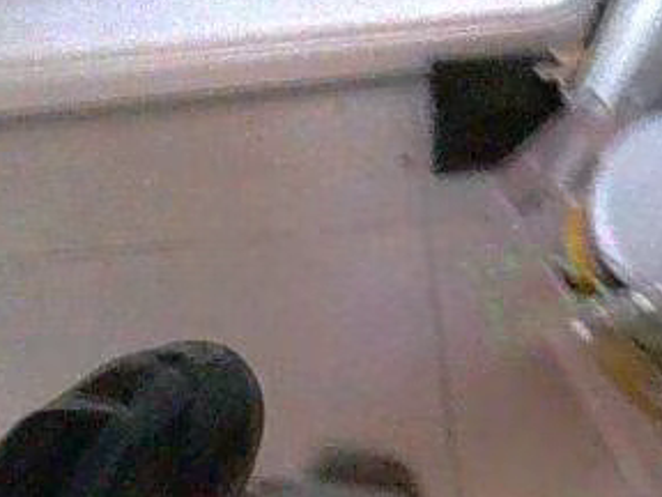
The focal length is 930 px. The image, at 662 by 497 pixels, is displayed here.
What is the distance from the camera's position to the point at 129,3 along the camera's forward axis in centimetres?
51.6

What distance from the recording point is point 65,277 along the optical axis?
587mm

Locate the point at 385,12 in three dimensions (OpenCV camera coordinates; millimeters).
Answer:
(30, -124, 500)

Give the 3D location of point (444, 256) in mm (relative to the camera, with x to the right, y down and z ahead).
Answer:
(70, 5, 563)

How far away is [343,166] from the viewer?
22.79 inches

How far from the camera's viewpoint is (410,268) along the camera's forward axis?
56.4 cm

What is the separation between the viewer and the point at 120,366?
9.5 cm

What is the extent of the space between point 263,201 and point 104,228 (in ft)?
0.317

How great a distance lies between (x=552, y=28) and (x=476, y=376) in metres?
0.209

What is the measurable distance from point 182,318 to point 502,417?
20.2cm

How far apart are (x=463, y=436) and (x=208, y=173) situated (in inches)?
8.78

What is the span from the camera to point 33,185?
59.8cm

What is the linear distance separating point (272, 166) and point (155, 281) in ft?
0.324

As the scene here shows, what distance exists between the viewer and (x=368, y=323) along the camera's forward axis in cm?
56.2

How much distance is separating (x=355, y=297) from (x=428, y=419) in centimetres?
8.6

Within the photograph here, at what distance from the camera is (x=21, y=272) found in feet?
1.937

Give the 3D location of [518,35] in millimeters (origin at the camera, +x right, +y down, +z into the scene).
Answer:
(102, -115, 500)

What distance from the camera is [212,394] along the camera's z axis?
0.094 m
